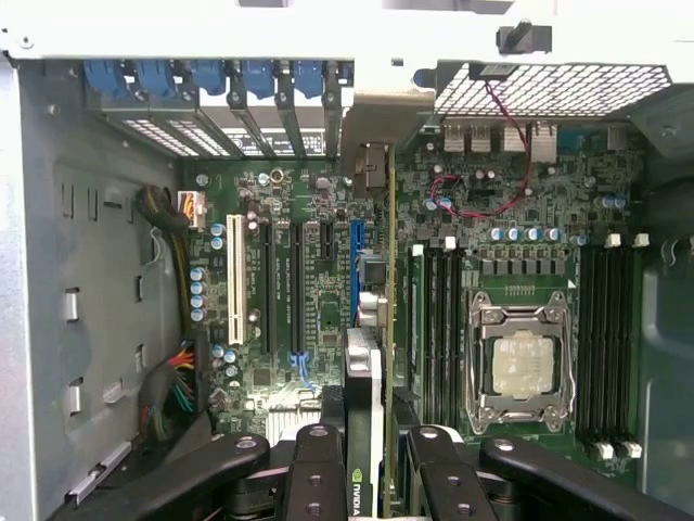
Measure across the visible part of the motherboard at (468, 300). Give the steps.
Real size ≈ 30.9 cm
Edge pixels: (192, 294), (633, 305)
Size in the image = sqrt((633 - 192)^2 + (305 - 294)^2) = 441 px
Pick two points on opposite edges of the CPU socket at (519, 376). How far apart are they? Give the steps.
Real size ≈ 8.2 cm
Edge pixels: (517, 306), (521, 421)
Size in the image = sqrt((521 - 517)^2 + (421 - 306)^2) = 115 px
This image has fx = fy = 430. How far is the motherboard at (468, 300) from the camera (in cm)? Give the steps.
Distance = focal length * real size / size in the image = 430 * 30.9 / 441 = 30.1 cm
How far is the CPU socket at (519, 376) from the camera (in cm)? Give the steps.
Distance = focal length * real size / size in the image = 430 * 8.2 / 115 = 30.7 cm
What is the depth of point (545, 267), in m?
0.297
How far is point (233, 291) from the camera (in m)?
0.280
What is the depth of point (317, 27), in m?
0.142
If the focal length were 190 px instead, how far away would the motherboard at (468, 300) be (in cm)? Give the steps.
Distance = focal length * real size / size in the image = 190 * 30.9 / 441 = 13.3 cm
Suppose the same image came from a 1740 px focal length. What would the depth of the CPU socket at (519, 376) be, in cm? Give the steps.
Distance = focal length * real size / size in the image = 1740 * 8.2 / 115 = 124.1 cm
